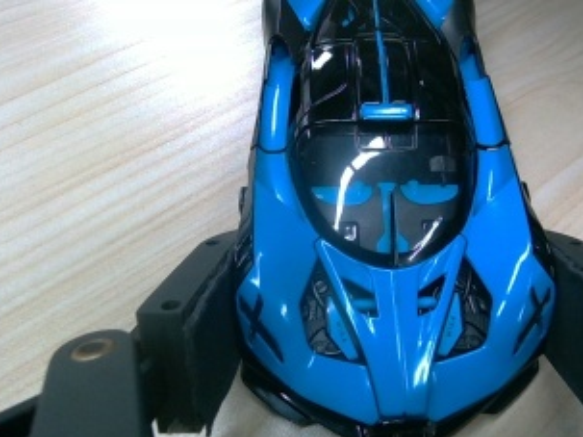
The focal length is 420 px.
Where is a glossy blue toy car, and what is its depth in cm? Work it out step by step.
Position in the image: (395, 260)
Endpoints: (241, 223), (537, 223)
Size in the image = 537 - 241 = 296 px
Real size ≈ 5.8 cm
Depth = focal length × real size / size in the image = 420 × 5.8 / 296 = 8.2 cm
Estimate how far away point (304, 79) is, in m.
0.091
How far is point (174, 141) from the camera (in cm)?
13.6
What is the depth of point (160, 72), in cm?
15.2
